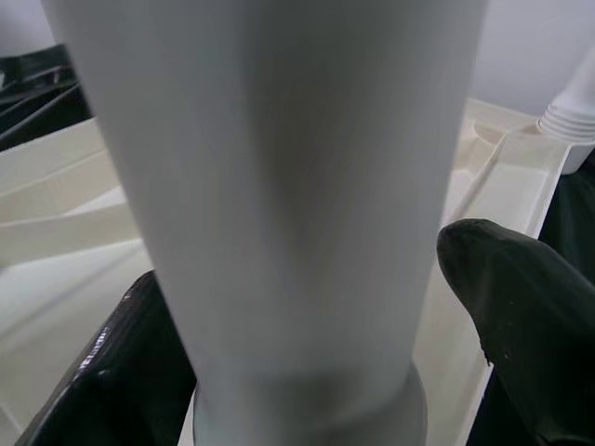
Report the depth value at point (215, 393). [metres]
0.063 metres from the camera.
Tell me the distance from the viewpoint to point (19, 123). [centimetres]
Roughly 34.2 centimetres.
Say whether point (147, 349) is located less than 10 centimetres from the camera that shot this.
yep
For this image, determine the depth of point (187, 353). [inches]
About 2.5 inches from the camera.
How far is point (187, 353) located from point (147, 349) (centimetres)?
Estimated: 0.7 centimetres.
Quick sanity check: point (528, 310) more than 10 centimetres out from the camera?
nope
